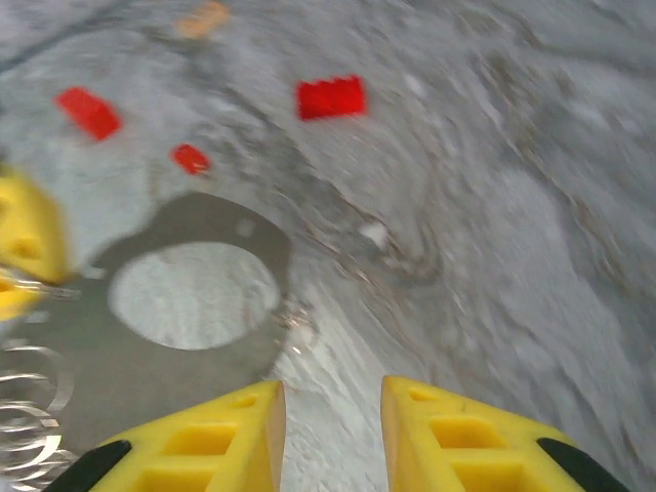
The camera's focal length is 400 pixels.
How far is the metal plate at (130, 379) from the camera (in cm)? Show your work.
Actual span ≈ 17.5 cm
Opposite edges: (68, 363), (290, 252)
Span in the image = sqrt((290 - 68)^2 + (363 - 252)^2) = 248 px
Depth = focal length * actual span / span in the image = 400 * 17.5 / 248 = 28.2 cm
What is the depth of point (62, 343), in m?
0.289
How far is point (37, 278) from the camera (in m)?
0.115
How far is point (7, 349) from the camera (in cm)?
29.2
